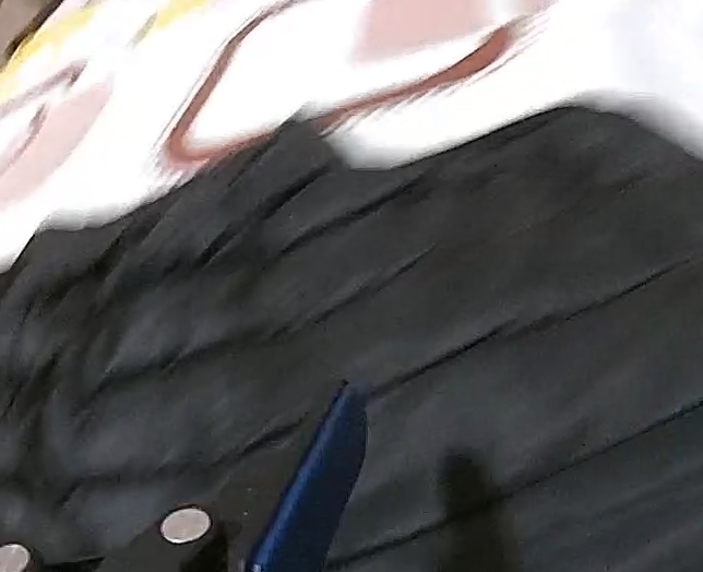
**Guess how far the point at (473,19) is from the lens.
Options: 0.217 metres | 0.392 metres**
0.392 metres

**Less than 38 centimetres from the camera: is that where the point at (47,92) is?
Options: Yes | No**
No

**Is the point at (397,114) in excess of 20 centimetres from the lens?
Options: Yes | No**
Yes

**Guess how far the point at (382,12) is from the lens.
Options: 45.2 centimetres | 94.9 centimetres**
45.2 centimetres

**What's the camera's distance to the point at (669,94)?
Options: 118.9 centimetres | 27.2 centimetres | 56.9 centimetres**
27.2 centimetres

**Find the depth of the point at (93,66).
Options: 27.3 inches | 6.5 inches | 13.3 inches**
27.3 inches

